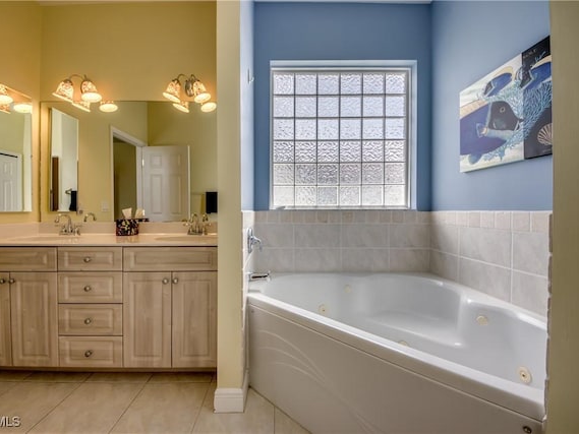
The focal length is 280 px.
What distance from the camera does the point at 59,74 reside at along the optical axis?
2190 mm

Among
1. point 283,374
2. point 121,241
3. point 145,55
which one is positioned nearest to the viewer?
point 283,374

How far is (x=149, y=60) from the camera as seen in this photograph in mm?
2222

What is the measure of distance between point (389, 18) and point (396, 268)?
2.02 meters

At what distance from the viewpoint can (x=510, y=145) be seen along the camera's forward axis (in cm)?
156

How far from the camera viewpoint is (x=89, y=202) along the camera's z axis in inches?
87.7

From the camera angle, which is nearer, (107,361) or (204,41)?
(107,361)

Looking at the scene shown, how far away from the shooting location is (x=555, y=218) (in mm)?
606

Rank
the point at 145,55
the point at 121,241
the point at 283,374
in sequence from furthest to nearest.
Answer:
the point at 145,55 → the point at 121,241 → the point at 283,374

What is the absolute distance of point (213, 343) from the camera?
171 centimetres

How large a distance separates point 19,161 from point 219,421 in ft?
7.66

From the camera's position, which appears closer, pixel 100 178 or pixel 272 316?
pixel 272 316

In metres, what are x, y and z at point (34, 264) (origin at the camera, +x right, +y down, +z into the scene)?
(-1.59, 0.30, 1.65)

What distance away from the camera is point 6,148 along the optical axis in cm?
194

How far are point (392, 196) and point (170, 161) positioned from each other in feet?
6.19

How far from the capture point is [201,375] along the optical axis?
1.79m

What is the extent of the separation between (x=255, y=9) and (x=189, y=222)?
5.96 ft

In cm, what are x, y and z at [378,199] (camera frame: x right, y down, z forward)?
(75, -15, 245)

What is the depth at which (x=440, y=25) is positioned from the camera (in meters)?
2.20

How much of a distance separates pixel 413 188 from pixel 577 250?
1891 mm

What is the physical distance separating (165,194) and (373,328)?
1.89 meters

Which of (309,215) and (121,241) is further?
(309,215)

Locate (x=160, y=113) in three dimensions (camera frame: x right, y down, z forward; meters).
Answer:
(-1.06, -0.85, 2.23)
